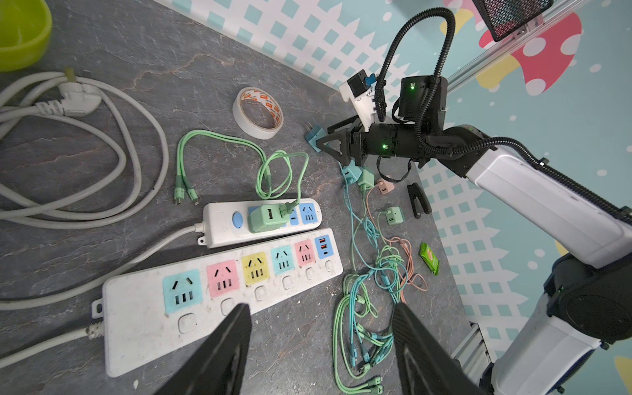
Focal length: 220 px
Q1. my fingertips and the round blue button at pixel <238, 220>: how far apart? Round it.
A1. My estimate: 0.23 m.

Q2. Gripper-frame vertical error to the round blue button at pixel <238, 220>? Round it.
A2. It's 0.08 m down.

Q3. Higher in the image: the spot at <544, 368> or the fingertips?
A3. The fingertips are higher in the image.

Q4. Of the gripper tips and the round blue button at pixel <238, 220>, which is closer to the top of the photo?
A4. The round blue button at pixel <238, 220> is closer to the top edge than the gripper tips.

